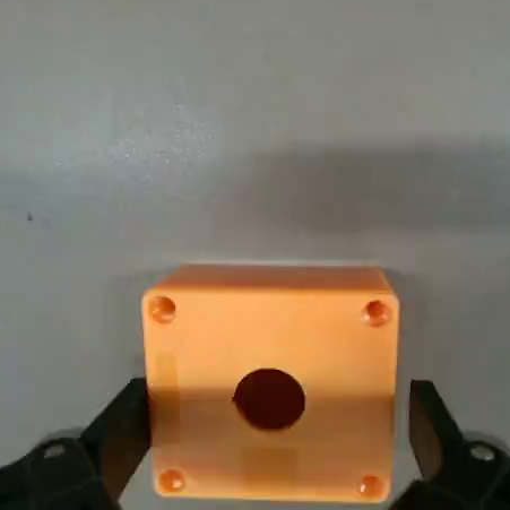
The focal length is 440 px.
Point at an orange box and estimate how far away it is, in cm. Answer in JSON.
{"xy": [273, 360], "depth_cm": 13.3}
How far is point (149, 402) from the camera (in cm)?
13.6
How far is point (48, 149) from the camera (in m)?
0.154
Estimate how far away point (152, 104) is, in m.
0.151
